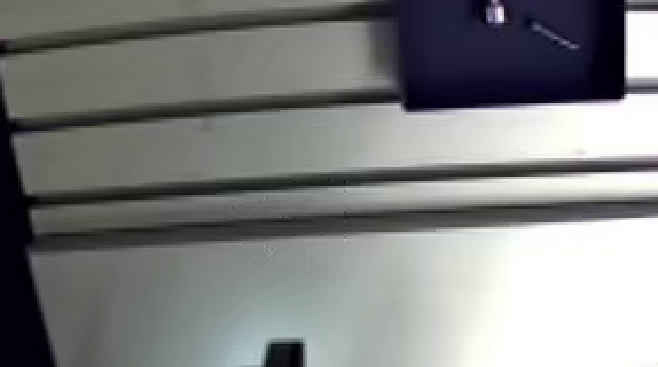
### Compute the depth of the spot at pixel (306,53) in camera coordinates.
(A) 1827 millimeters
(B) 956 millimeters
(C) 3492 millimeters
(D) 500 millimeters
D

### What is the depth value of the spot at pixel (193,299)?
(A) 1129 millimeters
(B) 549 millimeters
B

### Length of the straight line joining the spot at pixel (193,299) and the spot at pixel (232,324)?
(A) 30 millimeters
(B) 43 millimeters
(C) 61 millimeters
A

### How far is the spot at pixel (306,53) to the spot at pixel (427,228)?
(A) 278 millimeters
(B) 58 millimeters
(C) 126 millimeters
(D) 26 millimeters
C

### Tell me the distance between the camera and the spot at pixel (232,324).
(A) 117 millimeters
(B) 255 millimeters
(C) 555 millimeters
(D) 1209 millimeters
C

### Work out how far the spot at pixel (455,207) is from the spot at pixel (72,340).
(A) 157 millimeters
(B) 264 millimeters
B

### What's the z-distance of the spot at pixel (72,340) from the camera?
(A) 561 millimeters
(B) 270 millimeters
A

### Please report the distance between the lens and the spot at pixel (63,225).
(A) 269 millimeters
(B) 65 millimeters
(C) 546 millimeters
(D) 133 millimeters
C

